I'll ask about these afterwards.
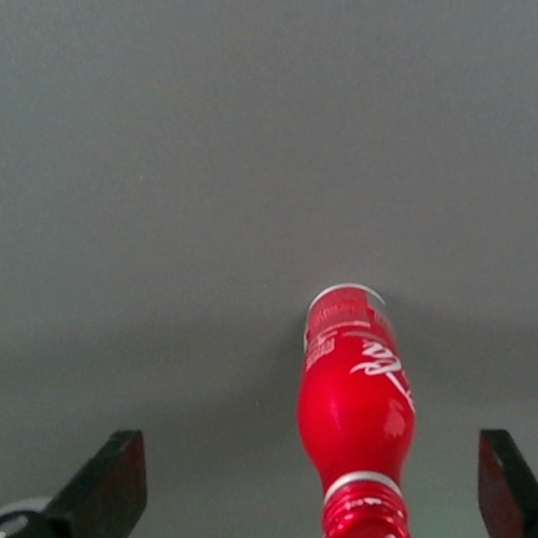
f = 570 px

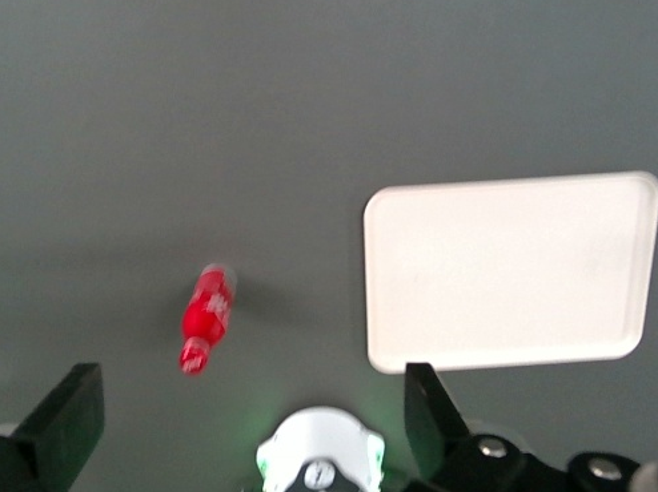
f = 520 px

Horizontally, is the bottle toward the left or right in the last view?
left

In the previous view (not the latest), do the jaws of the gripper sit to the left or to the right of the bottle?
left

